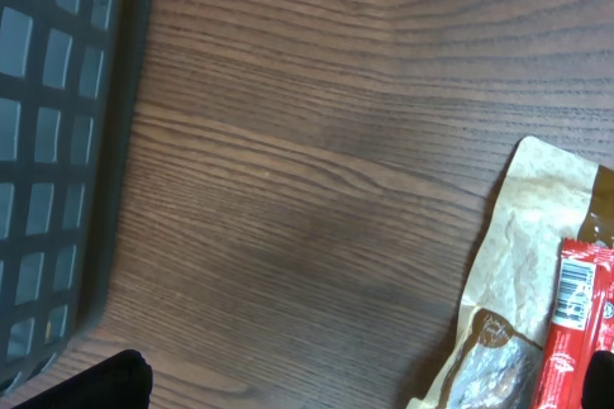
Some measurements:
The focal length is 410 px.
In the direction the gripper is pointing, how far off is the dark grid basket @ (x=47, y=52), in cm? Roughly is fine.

13 centimetres

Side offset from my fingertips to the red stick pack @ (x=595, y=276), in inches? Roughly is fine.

Right by 5 inches

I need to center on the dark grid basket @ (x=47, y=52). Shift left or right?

Left

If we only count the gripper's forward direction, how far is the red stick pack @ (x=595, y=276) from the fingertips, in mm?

99 millimetres

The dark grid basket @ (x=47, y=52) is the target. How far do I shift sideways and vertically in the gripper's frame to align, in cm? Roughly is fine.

Left by 14 centimetres / up by 6 centimetres

